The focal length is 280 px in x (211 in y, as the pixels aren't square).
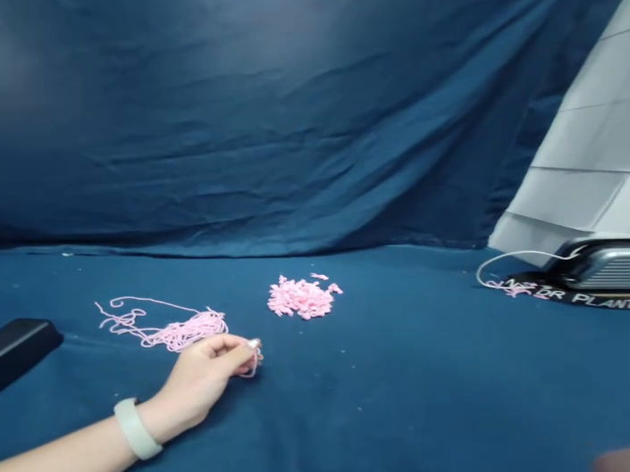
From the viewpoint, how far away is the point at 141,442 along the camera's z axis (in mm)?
168

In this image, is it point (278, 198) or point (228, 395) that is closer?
point (228, 395)

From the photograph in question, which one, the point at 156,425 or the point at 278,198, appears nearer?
the point at 156,425

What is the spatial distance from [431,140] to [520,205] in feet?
0.963

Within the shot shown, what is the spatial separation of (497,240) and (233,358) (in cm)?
78.6

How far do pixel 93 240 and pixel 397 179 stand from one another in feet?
2.522

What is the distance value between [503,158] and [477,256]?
0.285m

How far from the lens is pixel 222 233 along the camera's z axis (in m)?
0.683

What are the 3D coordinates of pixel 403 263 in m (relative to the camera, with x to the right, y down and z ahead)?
(0.196, 0.087, 0.697)

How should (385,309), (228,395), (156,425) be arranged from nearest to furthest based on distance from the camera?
1. (156,425)
2. (228,395)
3. (385,309)

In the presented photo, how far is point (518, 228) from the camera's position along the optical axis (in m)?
0.769

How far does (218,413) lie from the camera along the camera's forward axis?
23.3 cm

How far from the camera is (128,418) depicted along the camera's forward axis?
17.5 centimetres

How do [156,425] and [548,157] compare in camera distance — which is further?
[548,157]

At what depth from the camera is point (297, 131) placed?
61.8 cm

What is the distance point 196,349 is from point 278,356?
11.9cm

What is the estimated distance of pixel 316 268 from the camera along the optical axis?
630 millimetres

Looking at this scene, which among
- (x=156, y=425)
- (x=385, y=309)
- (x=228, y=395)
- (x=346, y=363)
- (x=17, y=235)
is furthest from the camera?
(x=17, y=235)

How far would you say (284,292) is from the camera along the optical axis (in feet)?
1.571

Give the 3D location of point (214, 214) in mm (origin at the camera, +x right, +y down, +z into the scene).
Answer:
(-241, -71, 661)

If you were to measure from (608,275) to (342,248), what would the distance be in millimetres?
444

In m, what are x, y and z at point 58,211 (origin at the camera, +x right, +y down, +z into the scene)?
(-0.589, -0.085, 0.563)

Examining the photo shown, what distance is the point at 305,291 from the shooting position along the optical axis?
0.482 meters
